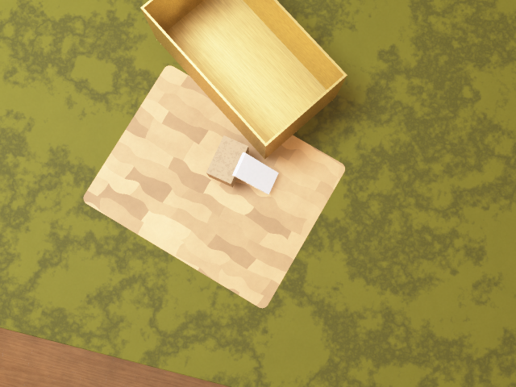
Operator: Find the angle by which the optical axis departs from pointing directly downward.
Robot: 6°
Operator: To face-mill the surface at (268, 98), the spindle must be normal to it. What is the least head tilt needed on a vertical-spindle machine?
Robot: 0°
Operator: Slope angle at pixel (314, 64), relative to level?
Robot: 90°
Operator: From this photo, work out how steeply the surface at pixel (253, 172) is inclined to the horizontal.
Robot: 39°
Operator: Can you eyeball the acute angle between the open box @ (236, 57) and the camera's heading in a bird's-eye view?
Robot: 40°
